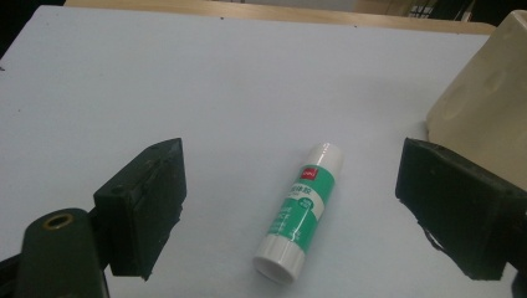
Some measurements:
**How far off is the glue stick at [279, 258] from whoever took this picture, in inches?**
About 5.3 inches.

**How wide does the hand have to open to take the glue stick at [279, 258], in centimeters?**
About 2.2 centimeters.

